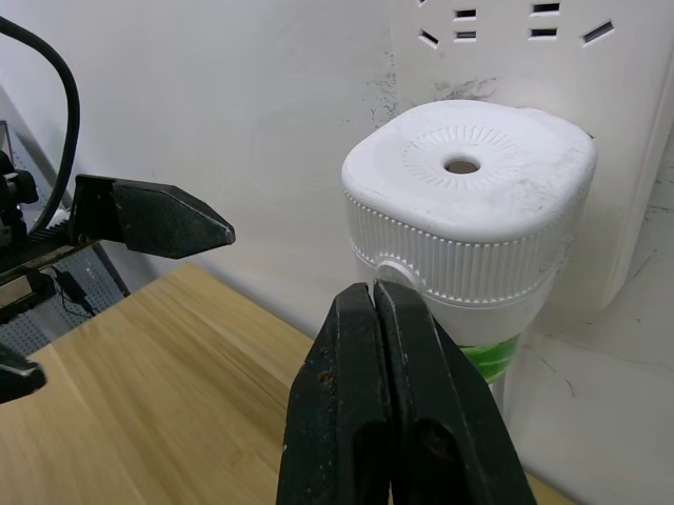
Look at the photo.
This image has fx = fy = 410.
Tell me how far it is between point (x=486, y=96) and point (x=47, y=237). [inches] Roughly is fine.
=> 7 inches
How far away from the viewer does point (x=633, y=301) sit, in inches? Roughly is fine.
=> 7 inches
between point (x=543, y=219) and point (x=616, y=97) which is further from camera
=> point (x=616, y=97)
What distance separates point (x=486, y=96) from the camera, in inches? Roughly is fine.
=> 6 inches
